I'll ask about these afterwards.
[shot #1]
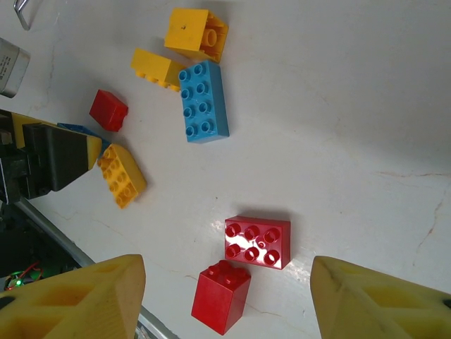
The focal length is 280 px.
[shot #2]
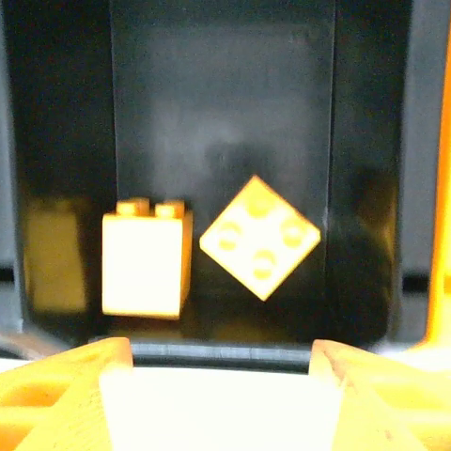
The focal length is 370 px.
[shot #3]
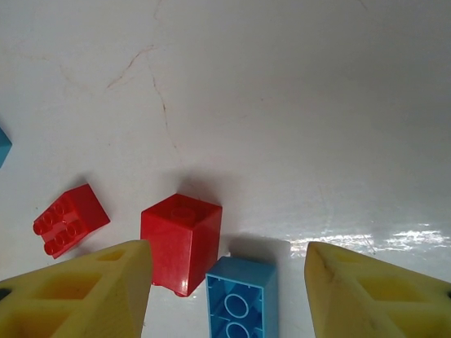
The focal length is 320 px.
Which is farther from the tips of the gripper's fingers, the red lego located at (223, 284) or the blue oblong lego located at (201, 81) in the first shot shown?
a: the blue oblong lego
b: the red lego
a: the blue oblong lego

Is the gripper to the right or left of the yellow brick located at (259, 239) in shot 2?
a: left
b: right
a: left

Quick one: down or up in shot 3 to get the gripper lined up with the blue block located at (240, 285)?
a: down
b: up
a: down

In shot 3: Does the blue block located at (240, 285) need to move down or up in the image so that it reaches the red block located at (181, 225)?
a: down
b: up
b: up

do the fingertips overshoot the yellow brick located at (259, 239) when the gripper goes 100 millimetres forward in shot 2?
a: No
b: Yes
b: Yes

